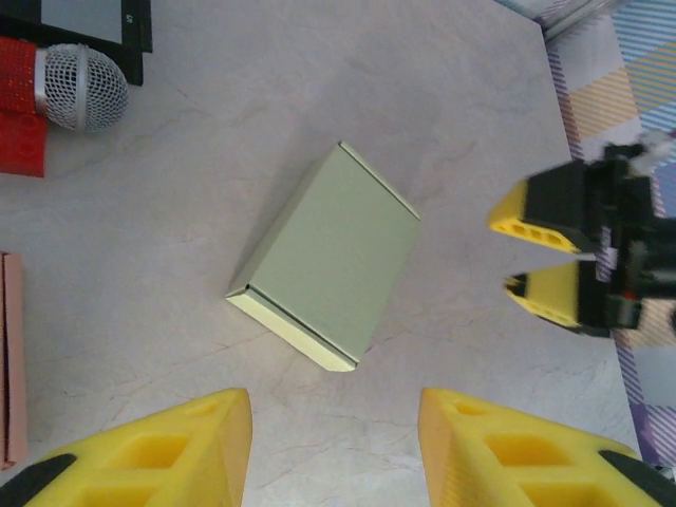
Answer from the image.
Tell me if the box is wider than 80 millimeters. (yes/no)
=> yes
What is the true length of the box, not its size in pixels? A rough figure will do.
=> around 155 millimeters
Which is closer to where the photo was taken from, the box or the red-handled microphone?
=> the red-handled microphone
